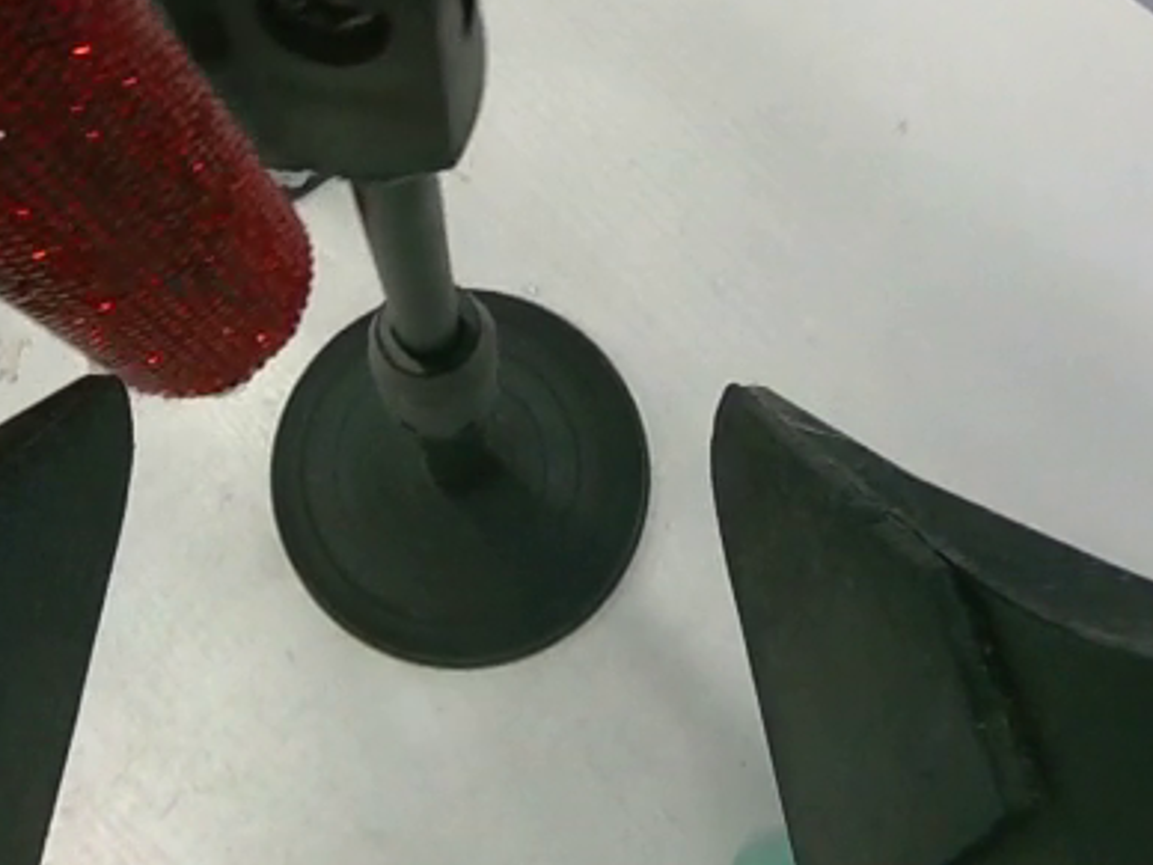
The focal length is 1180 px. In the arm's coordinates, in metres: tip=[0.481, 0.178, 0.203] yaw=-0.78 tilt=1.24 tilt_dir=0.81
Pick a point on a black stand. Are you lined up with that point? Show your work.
Black stand: at (459, 468)
Going straight down, the gripper lands at: (462, 573)
Gap right in the image ≈ 0.000 m
Gap up in the image ≈ 0.025 m
Image right, in the arm's axes = (cos(yaw), sin(yaw)) = (cos(-0.78), sin(-0.78)) = (0.711, -0.703)
Image up, in the arm's axes = (-sin(yaw), cos(yaw)) = (0.703, 0.711)
Move = gap right × image right + gap up × image up = 0.000 × (0.711, -0.703) + 0.025 × (0.703, 0.711) = (0.018, 0.018) m
Target = tip + move = (0.481, 0.178) + (0.018, 0.018) = (0.499, 0.196) m
Length of the move = √(0.018² + 0.018²) = 0.025 m
Lined up (within 0.02 m)? 0.025 ≥ 0.02, so no
